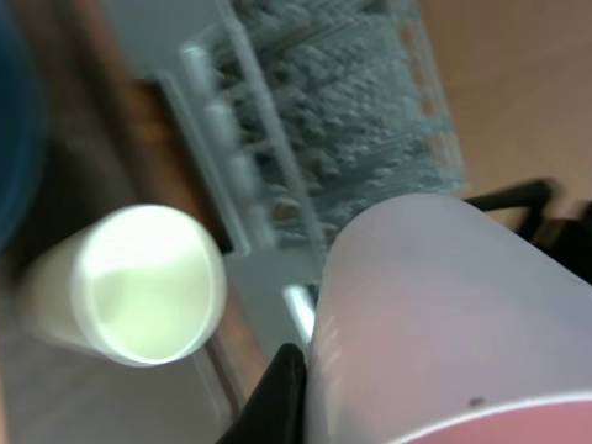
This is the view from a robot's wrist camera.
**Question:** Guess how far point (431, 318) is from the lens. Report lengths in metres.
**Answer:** 0.065 m.

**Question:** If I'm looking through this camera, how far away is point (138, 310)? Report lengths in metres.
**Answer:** 0.182 m.

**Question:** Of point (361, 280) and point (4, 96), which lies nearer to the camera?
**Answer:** Point (361, 280).

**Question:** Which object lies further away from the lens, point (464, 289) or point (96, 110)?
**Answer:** Point (96, 110).

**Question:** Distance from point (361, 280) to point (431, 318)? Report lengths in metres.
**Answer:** 0.023 m.

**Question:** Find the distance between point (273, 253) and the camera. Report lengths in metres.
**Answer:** 0.305 m.

